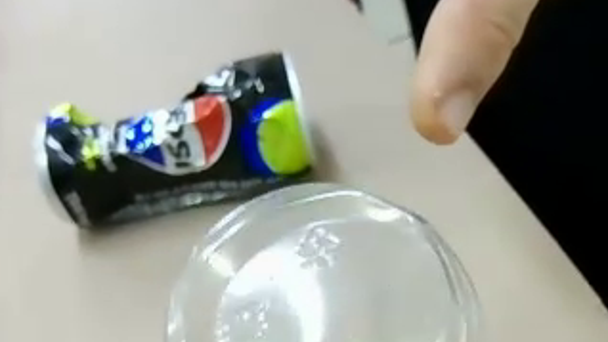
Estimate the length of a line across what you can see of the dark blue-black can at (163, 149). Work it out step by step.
Actual size ~ 10.7 cm
Edges: (44, 180), (305, 113)
Size in pixels = sqrt((305 - 44)**2 + (180 - 113)**2) = 269 px
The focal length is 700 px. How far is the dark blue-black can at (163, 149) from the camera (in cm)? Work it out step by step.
Distance = focal length * actual size / size in pixels = 700 * 10.7 / 269 = 27.8 cm
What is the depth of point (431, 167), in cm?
28.2
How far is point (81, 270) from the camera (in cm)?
28.4
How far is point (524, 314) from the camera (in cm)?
22.6
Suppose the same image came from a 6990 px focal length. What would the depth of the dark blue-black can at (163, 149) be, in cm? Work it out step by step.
Distance = focal length * actual size / size in pixels = 6990 * 10.7 / 269 = 278.0 cm
